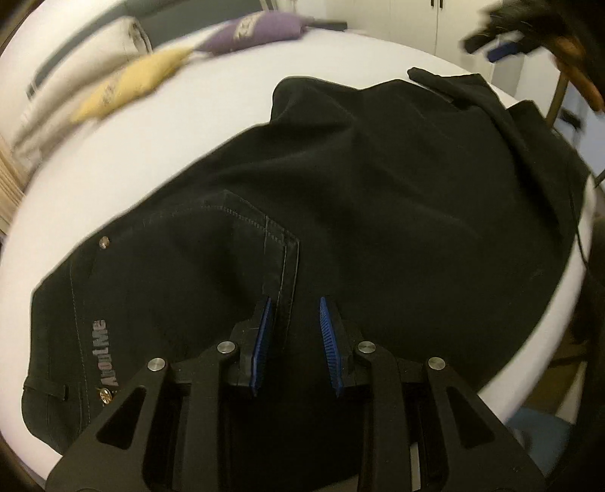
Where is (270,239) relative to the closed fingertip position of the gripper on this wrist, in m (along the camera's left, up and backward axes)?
(0.017, 0.039, -0.010)

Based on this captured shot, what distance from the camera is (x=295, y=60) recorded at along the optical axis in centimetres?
44.3

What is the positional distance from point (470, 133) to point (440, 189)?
3.88 inches

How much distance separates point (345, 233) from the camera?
0.137 m

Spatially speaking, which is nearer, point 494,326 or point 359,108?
point 494,326

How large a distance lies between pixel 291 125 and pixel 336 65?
0.356 metres

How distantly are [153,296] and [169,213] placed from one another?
6.5cm

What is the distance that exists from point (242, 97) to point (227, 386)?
409 millimetres

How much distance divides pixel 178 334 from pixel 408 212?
0.157m

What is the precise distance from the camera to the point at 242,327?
0.089 m

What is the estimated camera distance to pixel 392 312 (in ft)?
0.359

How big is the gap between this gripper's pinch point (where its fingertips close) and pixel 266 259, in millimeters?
34

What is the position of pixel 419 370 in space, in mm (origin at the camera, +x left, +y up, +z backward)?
(-42, -43, -66)

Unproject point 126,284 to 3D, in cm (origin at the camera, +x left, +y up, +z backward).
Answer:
(13.1, -2.8, -14.2)

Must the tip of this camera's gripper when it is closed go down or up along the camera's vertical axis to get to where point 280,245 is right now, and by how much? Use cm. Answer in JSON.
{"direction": "up", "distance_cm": 3.6}

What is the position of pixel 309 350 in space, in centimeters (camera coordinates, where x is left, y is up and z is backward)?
(-0.5, -5.0, -10.7)

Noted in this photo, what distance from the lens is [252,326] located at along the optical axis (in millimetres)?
90

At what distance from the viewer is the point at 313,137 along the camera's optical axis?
7.06 inches

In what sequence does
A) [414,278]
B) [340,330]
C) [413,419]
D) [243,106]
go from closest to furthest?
[413,419]
[340,330]
[414,278]
[243,106]

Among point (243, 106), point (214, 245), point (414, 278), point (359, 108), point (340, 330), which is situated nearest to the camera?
point (340, 330)

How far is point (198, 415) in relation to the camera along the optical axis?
4.4 cm

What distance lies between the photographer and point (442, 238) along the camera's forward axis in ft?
0.407

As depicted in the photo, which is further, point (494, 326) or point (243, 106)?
point (243, 106)

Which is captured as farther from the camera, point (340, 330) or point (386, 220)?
point (386, 220)

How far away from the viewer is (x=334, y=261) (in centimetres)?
13.0

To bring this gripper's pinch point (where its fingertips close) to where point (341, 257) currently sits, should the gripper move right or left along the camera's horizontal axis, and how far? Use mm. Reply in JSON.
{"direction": "right", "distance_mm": 24}

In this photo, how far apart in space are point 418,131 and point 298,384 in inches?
8.22
